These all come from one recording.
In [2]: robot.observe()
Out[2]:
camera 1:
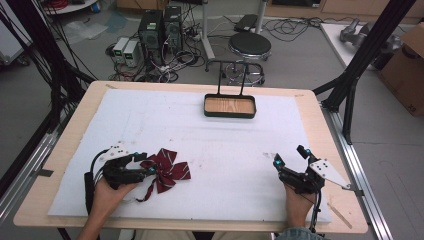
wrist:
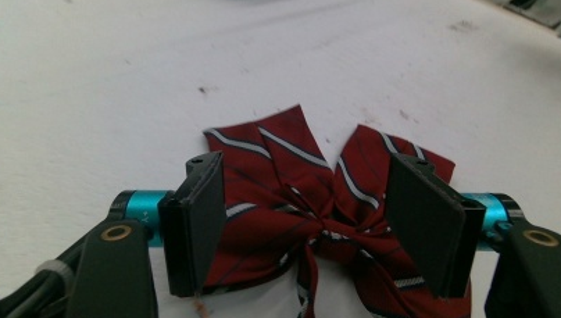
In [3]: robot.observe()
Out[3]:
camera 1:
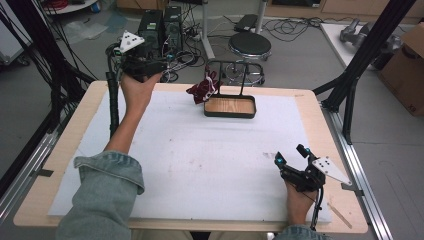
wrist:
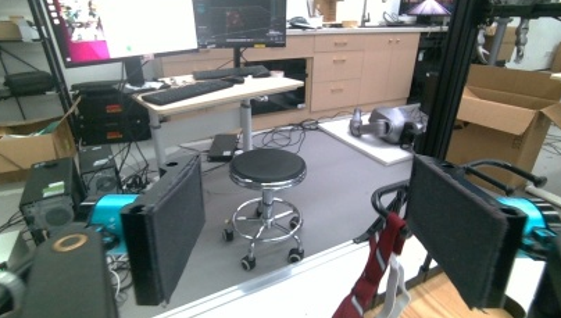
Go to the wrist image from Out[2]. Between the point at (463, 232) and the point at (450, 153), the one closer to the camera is the point at (463, 232).
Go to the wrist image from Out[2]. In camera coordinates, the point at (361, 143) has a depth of 193 millimeters.
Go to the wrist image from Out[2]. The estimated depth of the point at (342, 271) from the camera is 129 millimeters.
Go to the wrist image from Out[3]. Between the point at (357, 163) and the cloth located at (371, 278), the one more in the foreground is the cloth located at (371, 278).
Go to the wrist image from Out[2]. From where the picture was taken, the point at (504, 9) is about 458 millimeters away.
